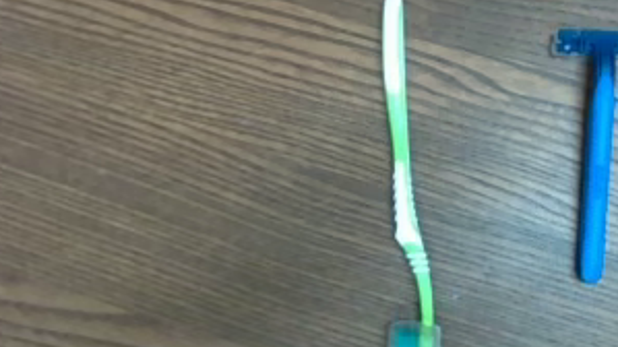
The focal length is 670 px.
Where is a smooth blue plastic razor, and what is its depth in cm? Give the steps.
Pixel: (602, 44)
Opposite edges: (601, 32), (601, 273)
Span in pixels = 273 - 32 = 241 px
Actual span ≈ 10.8 cm
Depth = focal length * actual span / span in pixels = 670 * 10.8 / 241 = 30.0 cm
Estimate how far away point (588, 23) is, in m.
0.310
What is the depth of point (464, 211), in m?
0.313
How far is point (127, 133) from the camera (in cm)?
32.1
